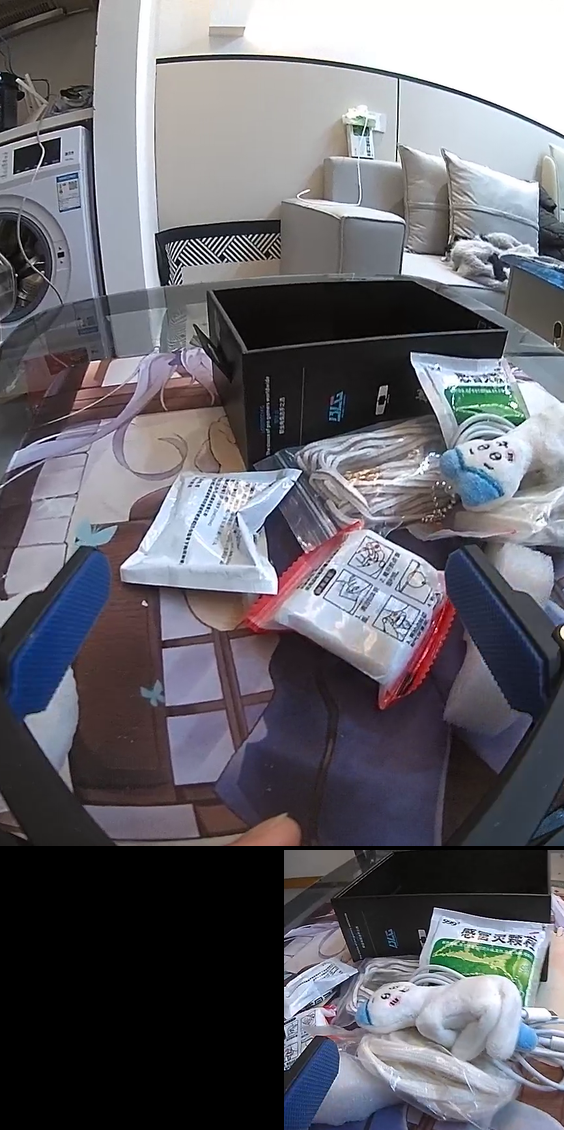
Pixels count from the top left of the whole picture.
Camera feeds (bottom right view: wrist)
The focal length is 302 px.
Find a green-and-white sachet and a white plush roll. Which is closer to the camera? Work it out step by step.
Green-and-white sachet: at (488, 955), depth ≈ 18.9 cm
White plush roll: at (349, 1088), depth ≈ 13.8 cm
Compare the depths: 13.8 < 18.9
Closer to the camera: white plush roll
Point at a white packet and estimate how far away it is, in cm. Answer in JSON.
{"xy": [310, 985], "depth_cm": 23.8}
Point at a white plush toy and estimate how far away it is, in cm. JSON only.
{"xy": [449, 1010], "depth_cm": 14.0}
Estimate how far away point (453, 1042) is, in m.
0.141
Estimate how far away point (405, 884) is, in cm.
34.0
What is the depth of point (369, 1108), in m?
0.146
